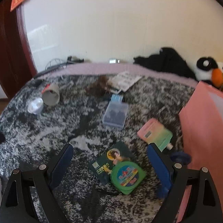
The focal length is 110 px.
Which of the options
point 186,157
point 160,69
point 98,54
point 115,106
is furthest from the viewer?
point 98,54

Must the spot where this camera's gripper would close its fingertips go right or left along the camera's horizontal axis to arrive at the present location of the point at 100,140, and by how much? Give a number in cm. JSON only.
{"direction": "left", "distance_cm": 2.4}

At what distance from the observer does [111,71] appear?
442 millimetres

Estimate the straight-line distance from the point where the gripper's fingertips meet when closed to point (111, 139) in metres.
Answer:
0.103

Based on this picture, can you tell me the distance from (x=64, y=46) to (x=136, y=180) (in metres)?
0.760

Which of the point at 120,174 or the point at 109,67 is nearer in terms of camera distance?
the point at 120,174

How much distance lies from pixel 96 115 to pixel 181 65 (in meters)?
0.542

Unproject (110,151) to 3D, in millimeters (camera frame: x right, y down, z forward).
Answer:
(-2, 81, 200)

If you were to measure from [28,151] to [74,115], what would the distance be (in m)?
0.166

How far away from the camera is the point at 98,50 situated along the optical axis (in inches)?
22.07

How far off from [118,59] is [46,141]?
0.574m

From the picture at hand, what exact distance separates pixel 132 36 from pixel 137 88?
35.9cm

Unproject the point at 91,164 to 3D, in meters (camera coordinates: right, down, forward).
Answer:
(-0.038, 0.103, 0.183)

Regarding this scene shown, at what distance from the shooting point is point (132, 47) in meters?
0.524

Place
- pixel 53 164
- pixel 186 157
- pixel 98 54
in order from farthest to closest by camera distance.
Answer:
pixel 98 54, pixel 186 157, pixel 53 164

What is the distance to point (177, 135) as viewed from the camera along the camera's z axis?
231mm

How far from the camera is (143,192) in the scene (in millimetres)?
148

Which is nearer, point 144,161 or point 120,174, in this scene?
point 120,174

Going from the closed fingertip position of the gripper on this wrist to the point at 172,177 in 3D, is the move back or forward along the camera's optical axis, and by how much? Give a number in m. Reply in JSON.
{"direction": "back", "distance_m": 0.070}

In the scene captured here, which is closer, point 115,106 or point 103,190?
point 103,190

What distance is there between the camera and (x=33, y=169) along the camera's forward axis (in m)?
0.164

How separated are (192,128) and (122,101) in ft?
0.672

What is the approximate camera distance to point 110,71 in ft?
1.463

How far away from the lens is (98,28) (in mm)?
456

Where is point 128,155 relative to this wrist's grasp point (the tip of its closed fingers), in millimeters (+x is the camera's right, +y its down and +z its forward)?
(36, 47, 73)

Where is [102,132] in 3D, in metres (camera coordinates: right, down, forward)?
(-0.020, 0.050, 0.241)

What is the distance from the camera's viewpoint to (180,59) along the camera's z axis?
1.507ft
